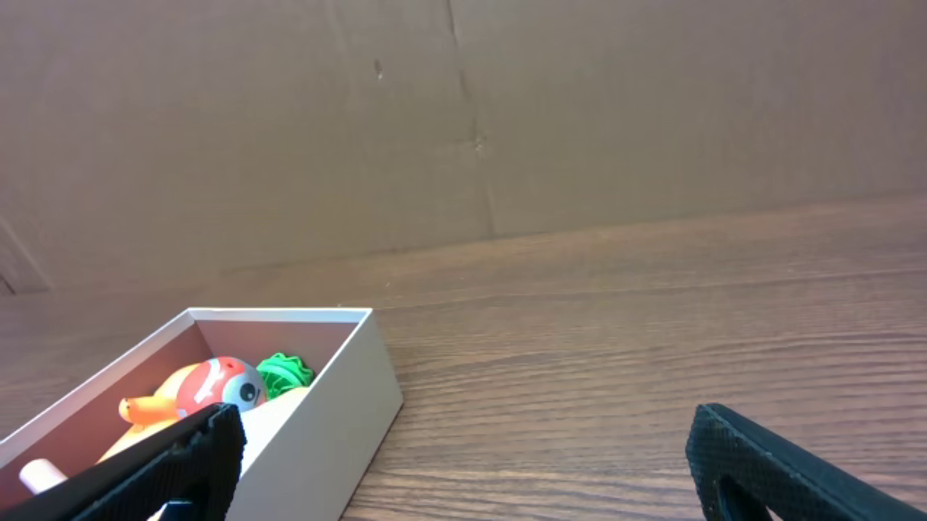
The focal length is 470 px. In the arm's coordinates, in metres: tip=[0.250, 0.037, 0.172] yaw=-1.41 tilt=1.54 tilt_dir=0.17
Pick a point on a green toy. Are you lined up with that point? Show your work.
Green toy: at (284, 371)
Where the gripper would land if lowered vertically: below the picture
Error right in the picture ≈ -0.171 m
Error up in the picture ≈ 0.223 m
Picture right, in the arm's axes = (cos(yaw), sin(yaw)) = (cos(-1.41), sin(-1.41)) = (0.160, -0.987)
Picture up, in the arm's axes = (-sin(yaw), cos(yaw)) = (0.987, 0.160)
Move = error right × picture right + error up × picture up = -0.171 × (0.160, -0.987) + 0.223 × (0.987, 0.160) = (0.193, 0.204) m
Target = tip + move = (0.250, 0.037) + (0.193, 0.204) = (0.443, 0.241) m
Length of the move = √(0.193² + 0.204²) = 0.281 m
Lined up (within 0.02 m)? 0.281 ≥ 0.02, so no
